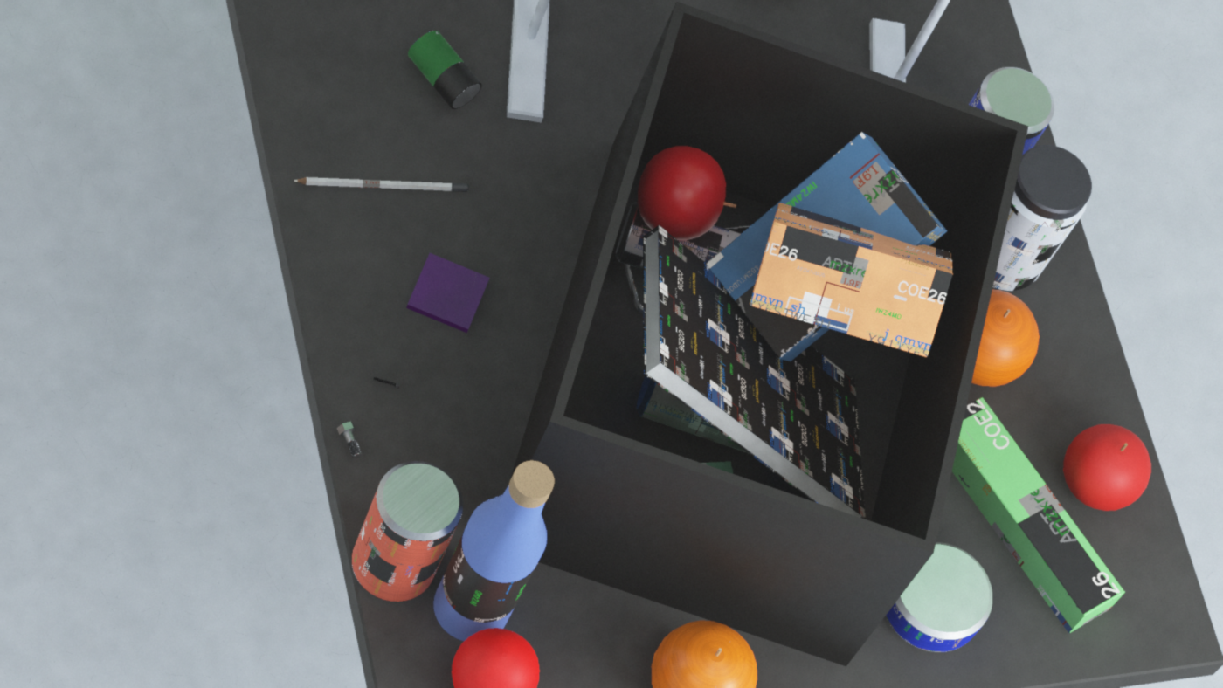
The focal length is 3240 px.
Question: Straight-line distance, the jar at (1041,213) to the ball at (495,661) in centimetres? No need to be exact. Answer in JSON.
Answer: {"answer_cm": 61}

Question: i need the depth for the jar at (1041,213)
Measure in centimetres. No need to be exact. Answer in JSON.
Answer: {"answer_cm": 268}

Question: Between point (315,485) and the ball at (495,661), which is at greater depth? Answer in JSON.
Answer: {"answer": "point (315,485)"}

Question: Estimate depth: the tile at (447,292). Measure in centimetres. No need to be exact. Answer in JSON.
Answer: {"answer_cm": 265}

Question: Work out how far the tile at (447,292) is from the pencil at (384,184). Measure in centimetres. No need to be exact. Answer in JSON.
Answer: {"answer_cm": 11}

